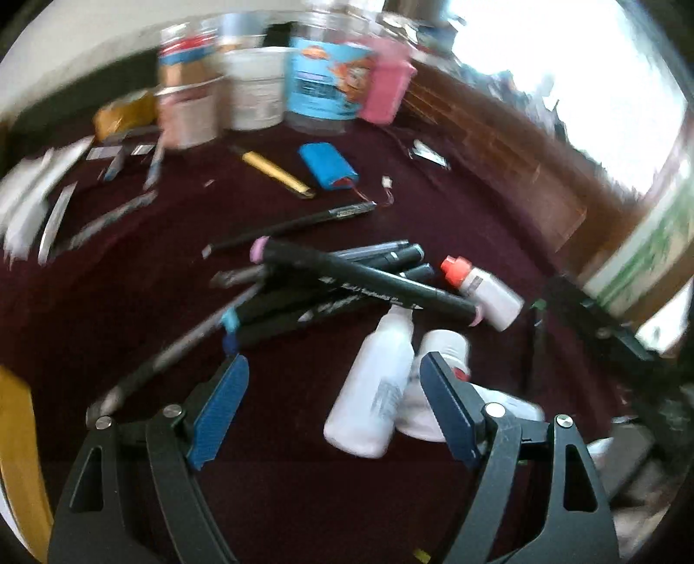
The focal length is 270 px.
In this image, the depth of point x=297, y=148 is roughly 270 millimetres.
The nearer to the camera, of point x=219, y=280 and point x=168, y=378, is point x=168, y=378.
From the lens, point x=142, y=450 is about 53 millimetres away.
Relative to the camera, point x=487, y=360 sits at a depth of 162 millimetres.
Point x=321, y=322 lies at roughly 160 millimetres from the camera.
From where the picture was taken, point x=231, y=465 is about 104 millimetres away.
